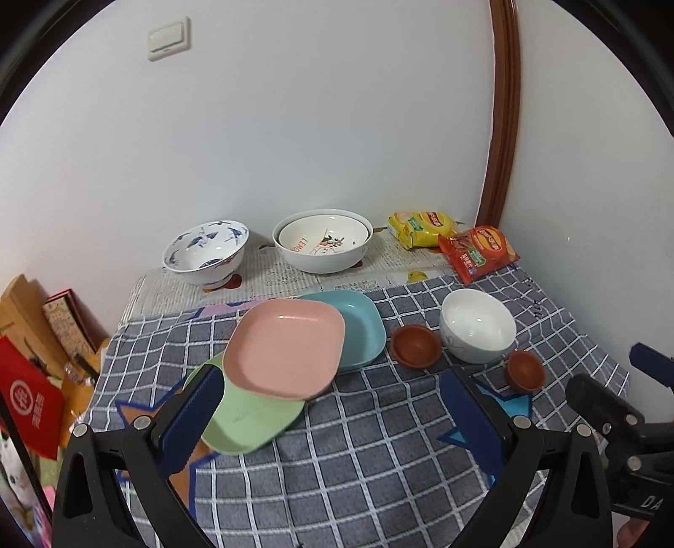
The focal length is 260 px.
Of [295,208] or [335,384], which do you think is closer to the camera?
[335,384]

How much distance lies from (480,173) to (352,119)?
424 millimetres

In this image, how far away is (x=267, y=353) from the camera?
0.321 metres

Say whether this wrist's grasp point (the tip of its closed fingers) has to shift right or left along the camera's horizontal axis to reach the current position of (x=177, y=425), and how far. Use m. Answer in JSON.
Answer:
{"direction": "left", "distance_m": 0.051}

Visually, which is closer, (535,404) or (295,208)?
(535,404)

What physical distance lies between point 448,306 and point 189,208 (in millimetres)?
543

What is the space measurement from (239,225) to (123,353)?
0.342m

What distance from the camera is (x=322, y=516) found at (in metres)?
0.192

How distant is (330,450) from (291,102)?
58.6 centimetres

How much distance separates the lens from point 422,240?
0.538 meters

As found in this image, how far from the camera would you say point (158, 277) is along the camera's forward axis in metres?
0.501

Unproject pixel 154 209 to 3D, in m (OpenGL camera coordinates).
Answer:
(-0.395, 0.187, -0.456)

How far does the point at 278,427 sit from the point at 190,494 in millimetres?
145

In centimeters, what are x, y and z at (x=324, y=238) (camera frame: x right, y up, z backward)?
(-1.7, 12.3, -56.9)

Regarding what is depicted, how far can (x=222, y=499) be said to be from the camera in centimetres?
19.7

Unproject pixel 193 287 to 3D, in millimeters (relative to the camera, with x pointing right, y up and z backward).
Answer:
(-284, 13, -477)

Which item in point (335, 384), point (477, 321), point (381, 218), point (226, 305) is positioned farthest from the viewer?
point (381, 218)

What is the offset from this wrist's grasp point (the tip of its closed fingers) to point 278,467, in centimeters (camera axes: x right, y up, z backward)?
(-5.8, -15.4, -10.0)

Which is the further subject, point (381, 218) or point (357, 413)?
point (381, 218)

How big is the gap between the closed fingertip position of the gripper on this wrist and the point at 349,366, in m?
0.195

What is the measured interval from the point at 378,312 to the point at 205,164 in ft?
1.461

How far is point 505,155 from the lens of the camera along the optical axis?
53.7 centimetres

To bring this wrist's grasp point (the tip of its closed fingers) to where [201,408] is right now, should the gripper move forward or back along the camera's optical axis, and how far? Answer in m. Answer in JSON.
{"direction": "back", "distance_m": 0.048}

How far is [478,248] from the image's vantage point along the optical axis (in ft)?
1.541

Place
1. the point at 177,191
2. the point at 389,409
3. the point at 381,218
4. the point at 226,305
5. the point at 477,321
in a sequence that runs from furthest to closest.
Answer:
the point at 381,218 > the point at 177,191 > the point at 226,305 > the point at 477,321 > the point at 389,409

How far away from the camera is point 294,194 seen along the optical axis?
0.543m

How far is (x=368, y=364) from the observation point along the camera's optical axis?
0.345 meters
